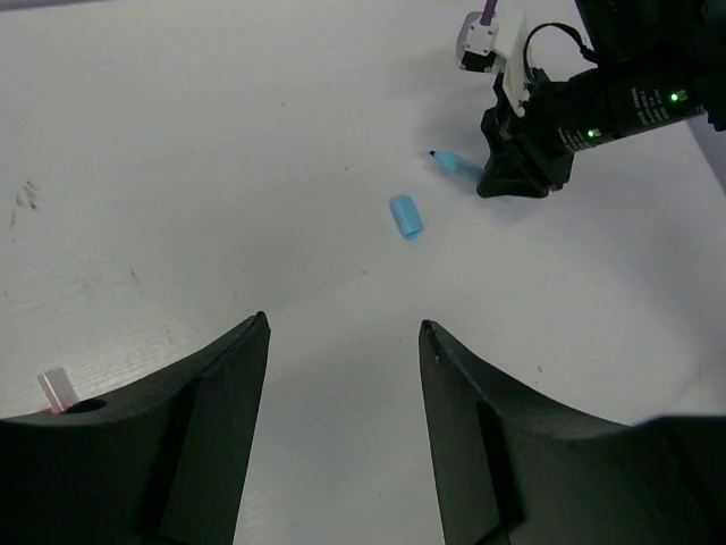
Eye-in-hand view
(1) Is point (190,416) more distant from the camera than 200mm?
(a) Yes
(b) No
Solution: b
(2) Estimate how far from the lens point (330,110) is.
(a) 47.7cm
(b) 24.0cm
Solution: a
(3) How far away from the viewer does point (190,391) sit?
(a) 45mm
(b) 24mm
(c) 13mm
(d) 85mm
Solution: d
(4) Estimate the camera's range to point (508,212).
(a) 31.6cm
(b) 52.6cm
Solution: b
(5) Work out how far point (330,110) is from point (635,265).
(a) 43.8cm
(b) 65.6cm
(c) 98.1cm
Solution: a
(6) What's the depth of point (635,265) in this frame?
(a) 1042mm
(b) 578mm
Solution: b
